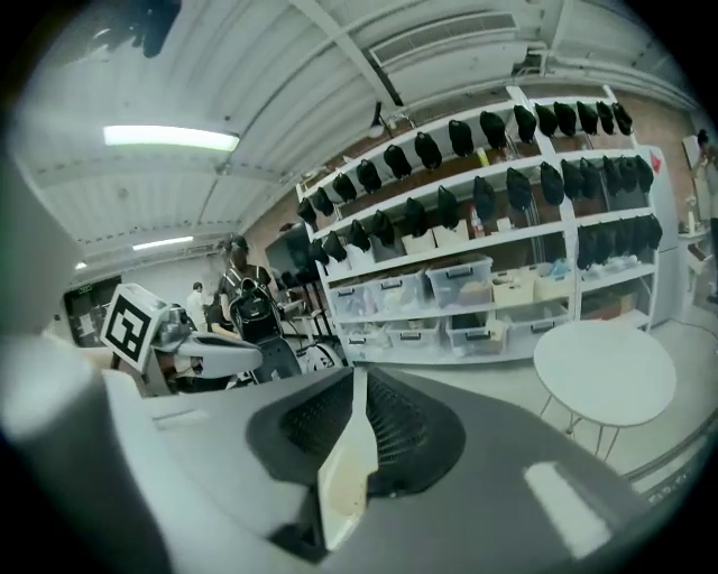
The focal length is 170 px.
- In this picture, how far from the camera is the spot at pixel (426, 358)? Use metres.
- roughly 1.35 m
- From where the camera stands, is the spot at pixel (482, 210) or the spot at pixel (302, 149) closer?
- the spot at pixel (482, 210)
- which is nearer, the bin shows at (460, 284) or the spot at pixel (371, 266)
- the bin shows at (460, 284)
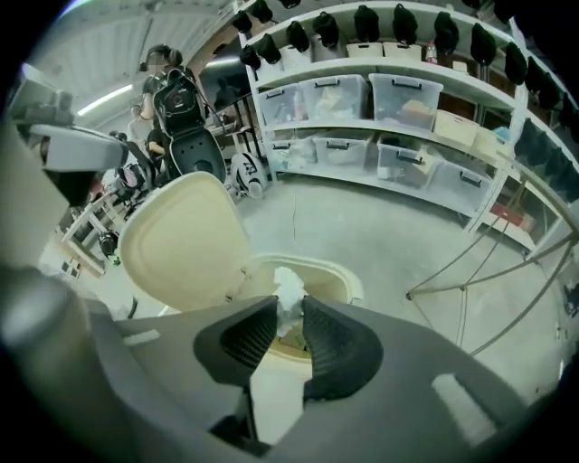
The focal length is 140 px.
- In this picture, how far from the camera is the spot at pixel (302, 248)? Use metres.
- roughly 0.83 m
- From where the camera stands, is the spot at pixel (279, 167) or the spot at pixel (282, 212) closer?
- the spot at pixel (282, 212)
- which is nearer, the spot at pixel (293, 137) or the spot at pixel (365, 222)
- the spot at pixel (365, 222)
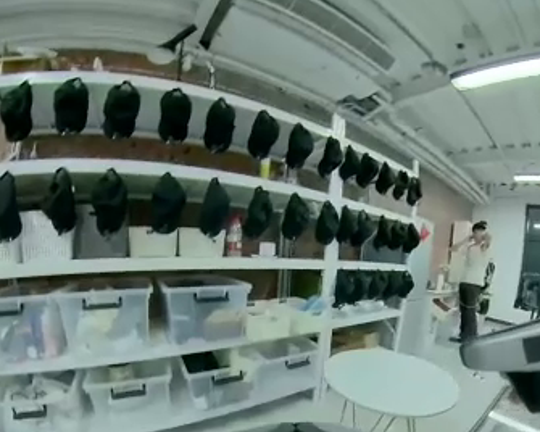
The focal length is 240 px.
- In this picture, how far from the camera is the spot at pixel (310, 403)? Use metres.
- roughly 1.36 m
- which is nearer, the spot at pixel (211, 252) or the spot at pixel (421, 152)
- the spot at pixel (211, 252)
